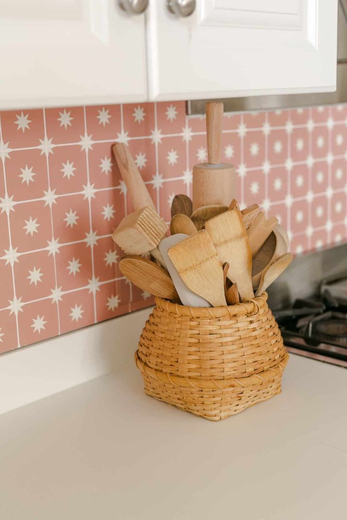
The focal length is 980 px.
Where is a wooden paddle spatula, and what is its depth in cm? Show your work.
Position in the image: (233, 249)
Endpoints: (221, 214), (249, 299)
Apparent size = sqrt((249 - 221)^2 + (299 - 214)^2) = 89 px
Real size ≈ 13.8 cm
Depth = focal length * real size / apparent size = 980 * 13.8 / 89 = 152.0 cm
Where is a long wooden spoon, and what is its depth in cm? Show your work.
Position in the image: (148, 276)
Endpoints: (121, 259), (179, 298)
Apparent size = sqrt((179 - 121)^2 + (298 - 259)^2) = 70 px
Real size ≈ 11.0 cm
Depth = focal length * real size / apparent size = 980 * 11.0 / 70 = 154.0 cm
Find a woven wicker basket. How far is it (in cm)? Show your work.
Position in the image: (212, 356)
Endpoints: (135, 356), (287, 356)
Apparent size = 287 - 135 = 152 px
Real size ≈ 23.7 cm
Depth = focal length * real size / apparent size = 980 * 23.7 / 152 = 152.8 cm
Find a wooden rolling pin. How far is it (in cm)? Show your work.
Position in the image: (213, 170)
Endpoints: (212, 204), (215, 103)
Apparent size = sqrt((215 - 212)^2 + (204 - 103)^2) = 101 px
Real size ≈ 16.6 cm
Depth = focal length * real size / apparent size = 980 * 16.6 / 101 = 161.1 cm
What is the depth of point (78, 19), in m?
1.238
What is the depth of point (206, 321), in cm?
149.8
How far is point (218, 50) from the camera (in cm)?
138.6
